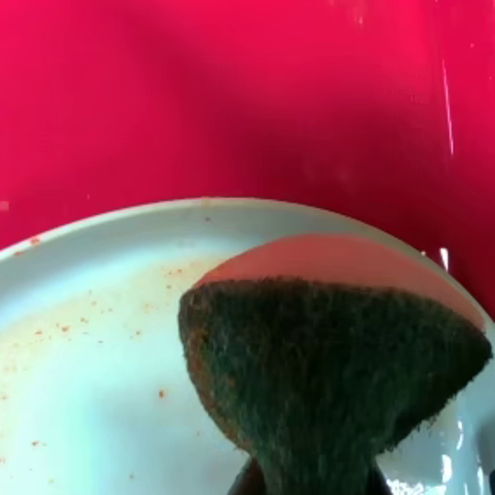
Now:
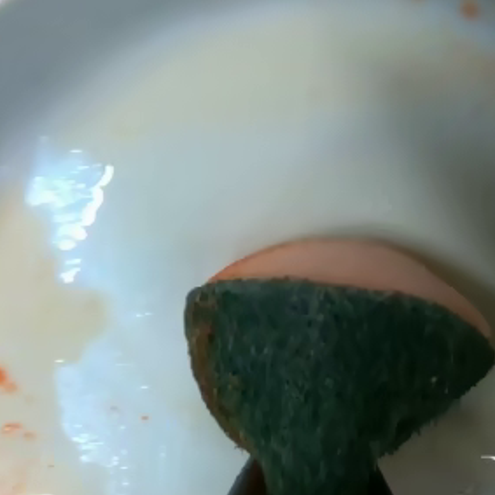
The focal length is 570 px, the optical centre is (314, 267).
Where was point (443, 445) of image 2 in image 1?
out of view
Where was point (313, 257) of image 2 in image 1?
moved
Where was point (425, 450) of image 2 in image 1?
out of view
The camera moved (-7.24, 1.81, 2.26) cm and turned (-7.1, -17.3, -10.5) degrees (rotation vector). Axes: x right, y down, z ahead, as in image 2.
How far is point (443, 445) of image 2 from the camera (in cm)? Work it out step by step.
In image 1: out of view, so can't triangulate
Estimated depth ≈ 11.2 cm
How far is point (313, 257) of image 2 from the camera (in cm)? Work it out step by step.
In image 1: it moved, so can't triangulate
Estimated depth ≈ 9.5 cm
